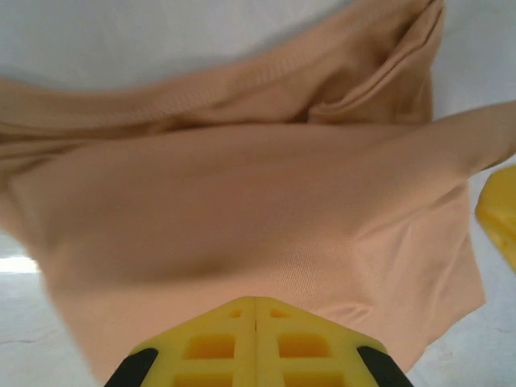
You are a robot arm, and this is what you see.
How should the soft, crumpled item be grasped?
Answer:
Pinch a raised fold gently
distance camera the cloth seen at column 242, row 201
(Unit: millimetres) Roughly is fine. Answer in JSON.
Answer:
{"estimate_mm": 137}
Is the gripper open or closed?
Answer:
The gripper looks closed, with its yellow fingers together.
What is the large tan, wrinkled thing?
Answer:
A piece of fabric
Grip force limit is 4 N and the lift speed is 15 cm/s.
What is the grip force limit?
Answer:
4 N
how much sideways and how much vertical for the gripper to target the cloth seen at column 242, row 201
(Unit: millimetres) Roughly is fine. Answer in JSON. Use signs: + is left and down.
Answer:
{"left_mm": 5, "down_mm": -10}
